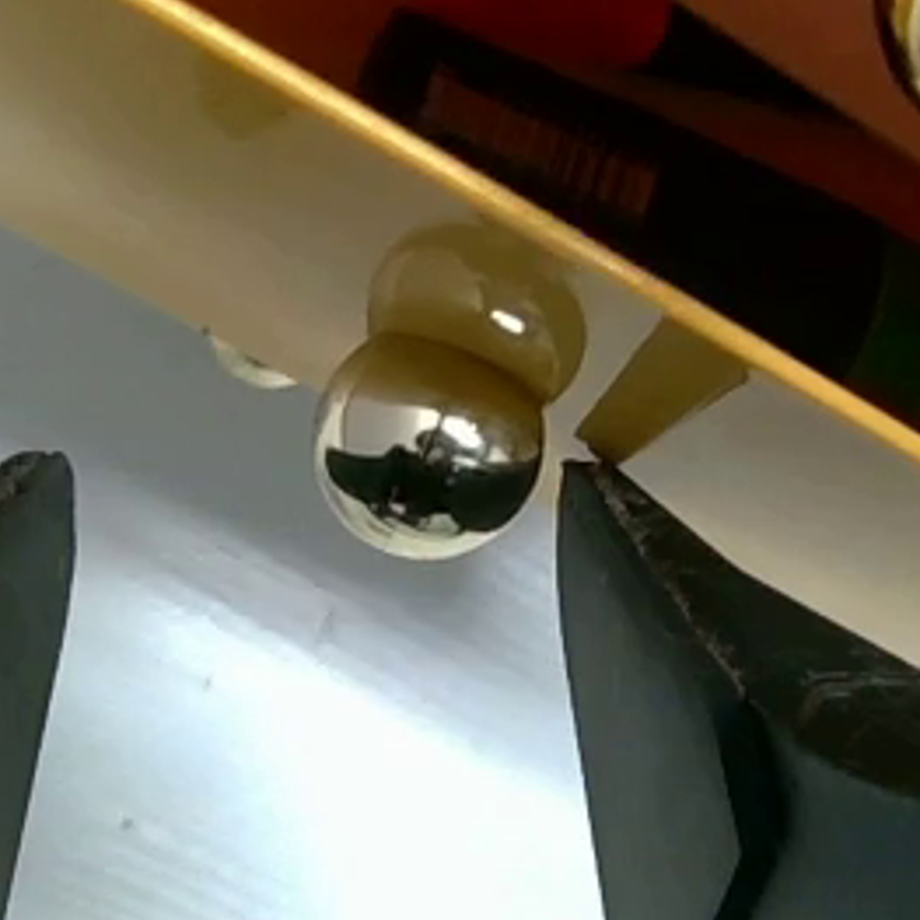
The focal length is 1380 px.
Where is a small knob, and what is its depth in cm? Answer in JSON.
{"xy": [428, 435], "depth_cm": 12.7}
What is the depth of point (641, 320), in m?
0.12
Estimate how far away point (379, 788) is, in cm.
27.5
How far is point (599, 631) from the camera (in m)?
0.12
